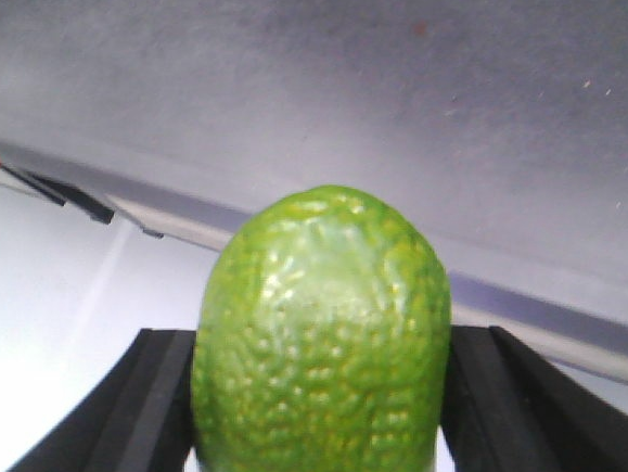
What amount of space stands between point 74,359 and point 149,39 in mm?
795

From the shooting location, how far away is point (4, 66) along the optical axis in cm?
51.8

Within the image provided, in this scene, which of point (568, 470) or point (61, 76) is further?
point (61, 76)

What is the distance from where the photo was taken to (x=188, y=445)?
0.374ft

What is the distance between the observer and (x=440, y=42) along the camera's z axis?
450 mm

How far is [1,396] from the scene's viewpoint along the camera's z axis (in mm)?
1084

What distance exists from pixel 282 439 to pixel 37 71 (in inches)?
20.40

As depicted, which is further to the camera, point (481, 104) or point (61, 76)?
point (61, 76)

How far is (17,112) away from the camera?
0.500 metres

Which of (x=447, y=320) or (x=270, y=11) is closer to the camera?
(x=447, y=320)

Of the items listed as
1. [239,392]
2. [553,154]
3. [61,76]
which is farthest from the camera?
[61,76]

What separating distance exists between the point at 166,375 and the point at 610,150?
0.395 m

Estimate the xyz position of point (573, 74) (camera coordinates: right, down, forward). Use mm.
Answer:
(205, -128, 423)

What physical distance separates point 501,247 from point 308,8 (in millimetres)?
273

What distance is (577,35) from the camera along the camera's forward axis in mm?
432

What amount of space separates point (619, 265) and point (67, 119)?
1.530 feet

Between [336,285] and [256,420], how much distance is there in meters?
0.030

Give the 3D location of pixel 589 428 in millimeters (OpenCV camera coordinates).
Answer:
(42, 30, 84)

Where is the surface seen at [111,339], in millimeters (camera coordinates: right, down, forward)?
(-405, 206, 1088)

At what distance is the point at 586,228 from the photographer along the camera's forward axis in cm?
38.5

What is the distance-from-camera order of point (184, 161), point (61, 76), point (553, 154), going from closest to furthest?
point (553, 154) → point (184, 161) → point (61, 76)

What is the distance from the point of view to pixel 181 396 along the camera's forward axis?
10.9 cm

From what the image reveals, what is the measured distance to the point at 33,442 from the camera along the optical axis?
1.052m
